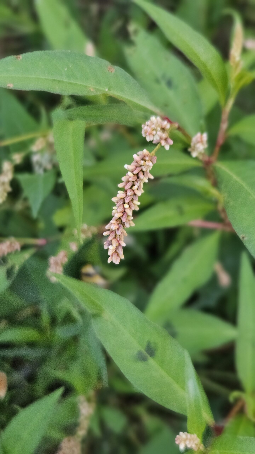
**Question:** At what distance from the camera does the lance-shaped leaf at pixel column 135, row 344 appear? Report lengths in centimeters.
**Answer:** Approximately 15.5 cm

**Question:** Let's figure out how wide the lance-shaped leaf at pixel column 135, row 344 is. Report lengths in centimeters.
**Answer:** Approximately 1.7 cm

